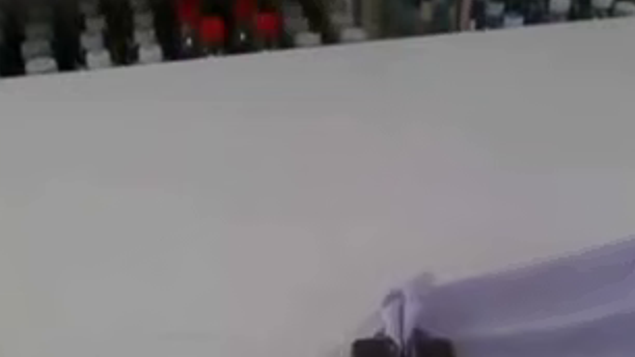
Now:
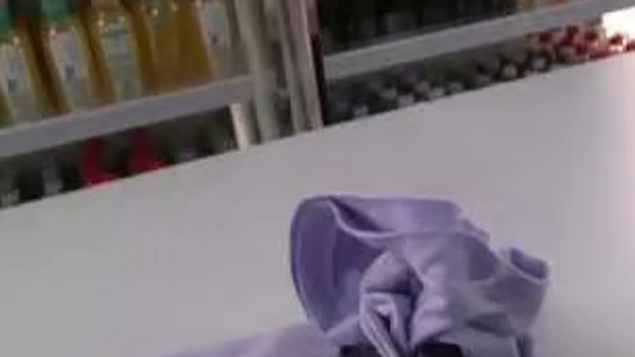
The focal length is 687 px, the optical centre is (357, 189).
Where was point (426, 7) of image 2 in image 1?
out of view
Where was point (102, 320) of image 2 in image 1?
[370, 262]
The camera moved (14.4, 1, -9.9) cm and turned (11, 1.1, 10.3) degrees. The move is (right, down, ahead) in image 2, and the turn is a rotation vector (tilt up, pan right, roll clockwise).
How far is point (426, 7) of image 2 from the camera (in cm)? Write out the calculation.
Same point in image 1: out of view, so can't triangulate
Depth by eye: about 119.4 cm
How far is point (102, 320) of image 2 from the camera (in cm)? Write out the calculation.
Same point in image 1: (370, 262)
Lens distortion: small
With the camera's turn undone = (370, 262) rotated by (-11, -1.1, -10.3) degrees = (383, 397)
Shift in x = 383 - 102 = 281 px
Pixels from centre = 383 - 357 = 26 px
Depth = (focal length * move right - pixels from centre * move ahead) / shift = (687 * 14.4 - 26 * (-9.9)) / 281 = (9892.8 - (-257.4)) / 281 = 10150.2 / 281 = 36.1 cm
